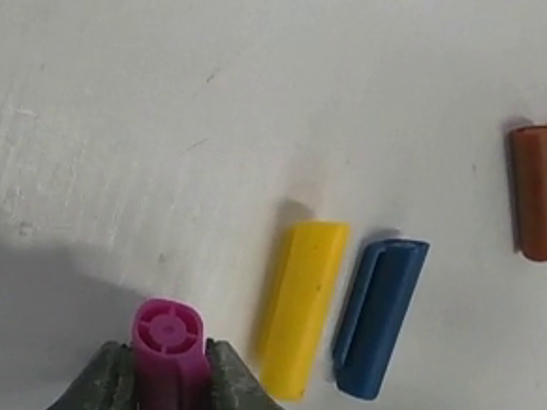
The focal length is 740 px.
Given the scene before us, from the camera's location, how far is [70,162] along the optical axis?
13.3 cm

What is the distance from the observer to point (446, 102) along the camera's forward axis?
0.647ft

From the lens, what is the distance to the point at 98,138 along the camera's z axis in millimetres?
135

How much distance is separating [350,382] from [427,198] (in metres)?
0.052

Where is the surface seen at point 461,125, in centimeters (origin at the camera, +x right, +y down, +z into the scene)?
(4.8, -2.0, 20.3)

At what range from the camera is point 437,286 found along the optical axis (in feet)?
0.695

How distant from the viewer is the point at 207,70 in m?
0.148

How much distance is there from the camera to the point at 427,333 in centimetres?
21.4

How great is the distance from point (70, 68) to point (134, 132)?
0.058 feet

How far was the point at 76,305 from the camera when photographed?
13.9 centimetres

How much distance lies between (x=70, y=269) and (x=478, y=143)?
122 millimetres

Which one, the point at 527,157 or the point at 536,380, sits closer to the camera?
the point at 527,157

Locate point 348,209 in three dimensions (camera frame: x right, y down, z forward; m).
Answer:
(0.018, 0.001, 0.183)

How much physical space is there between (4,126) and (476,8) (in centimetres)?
12.6

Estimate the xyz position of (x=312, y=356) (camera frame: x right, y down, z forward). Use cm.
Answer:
(0.9, 3.5, 16.9)

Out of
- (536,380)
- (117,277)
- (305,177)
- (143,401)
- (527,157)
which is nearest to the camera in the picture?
(143,401)

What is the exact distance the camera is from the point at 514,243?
0.231 metres

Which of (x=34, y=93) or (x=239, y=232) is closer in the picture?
(x=34, y=93)

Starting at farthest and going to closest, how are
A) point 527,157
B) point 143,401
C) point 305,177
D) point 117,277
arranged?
point 527,157, point 305,177, point 117,277, point 143,401

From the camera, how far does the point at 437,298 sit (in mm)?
213

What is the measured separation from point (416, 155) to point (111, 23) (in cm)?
9.1

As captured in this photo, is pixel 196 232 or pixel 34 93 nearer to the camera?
pixel 34 93
